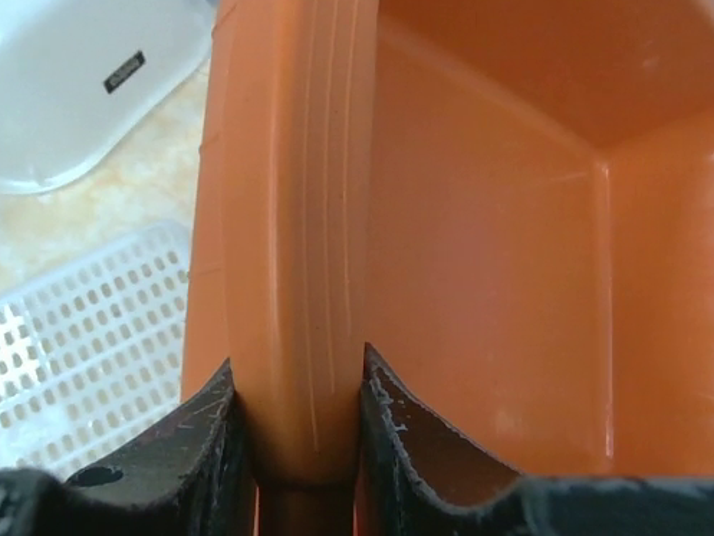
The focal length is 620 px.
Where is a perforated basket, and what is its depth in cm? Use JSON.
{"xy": [28, 387], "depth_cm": 48.0}
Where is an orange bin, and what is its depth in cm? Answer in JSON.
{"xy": [493, 187], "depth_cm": 30.7}
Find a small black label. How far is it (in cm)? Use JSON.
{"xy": [130, 68], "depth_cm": 53.3}
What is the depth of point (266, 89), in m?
0.111
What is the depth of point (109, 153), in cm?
55.9
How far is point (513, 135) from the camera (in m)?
0.323
